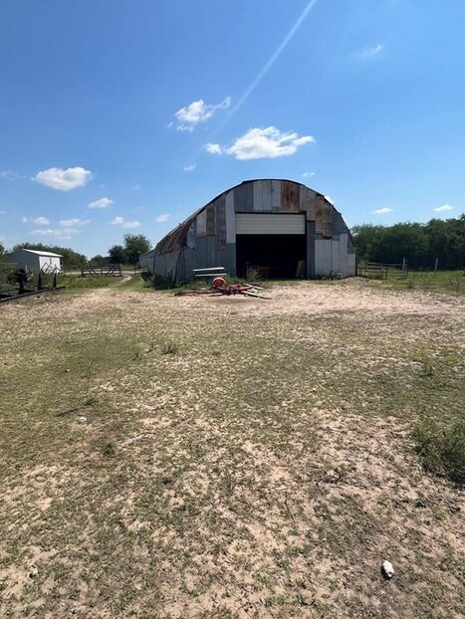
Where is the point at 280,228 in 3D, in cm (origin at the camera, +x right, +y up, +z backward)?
(330, 559, -2487)

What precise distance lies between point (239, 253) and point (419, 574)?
3116cm

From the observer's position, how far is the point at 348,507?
2.94 m

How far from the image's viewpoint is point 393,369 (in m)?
6.19

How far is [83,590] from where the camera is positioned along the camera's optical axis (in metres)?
2.19

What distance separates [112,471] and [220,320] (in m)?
7.69

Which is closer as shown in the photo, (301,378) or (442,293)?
(301,378)

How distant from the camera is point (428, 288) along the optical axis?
1917cm

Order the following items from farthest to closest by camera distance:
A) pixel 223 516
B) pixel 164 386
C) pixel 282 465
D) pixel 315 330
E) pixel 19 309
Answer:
pixel 19 309
pixel 315 330
pixel 164 386
pixel 282 465
pixel 223 516

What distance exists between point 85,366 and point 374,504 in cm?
529

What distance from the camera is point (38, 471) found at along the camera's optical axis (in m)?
3.39

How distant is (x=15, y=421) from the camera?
4.39 meters

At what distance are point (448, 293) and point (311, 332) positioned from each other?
11.4 metres

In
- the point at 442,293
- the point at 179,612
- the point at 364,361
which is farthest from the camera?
the point at 442,293

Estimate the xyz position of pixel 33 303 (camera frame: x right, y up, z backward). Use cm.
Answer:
(-881, 28, -1562)

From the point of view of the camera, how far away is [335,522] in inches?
109

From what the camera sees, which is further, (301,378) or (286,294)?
(286,294)

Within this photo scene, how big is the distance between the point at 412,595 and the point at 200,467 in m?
1.90

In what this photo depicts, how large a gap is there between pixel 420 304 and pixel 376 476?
1209 centimetres

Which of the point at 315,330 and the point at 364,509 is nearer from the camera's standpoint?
the point at 364,509

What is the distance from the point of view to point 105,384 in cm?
562

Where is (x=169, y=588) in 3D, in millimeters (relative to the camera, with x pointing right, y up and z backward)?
(-393, -1754, -2221)

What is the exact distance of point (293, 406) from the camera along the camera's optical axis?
476 centimetres
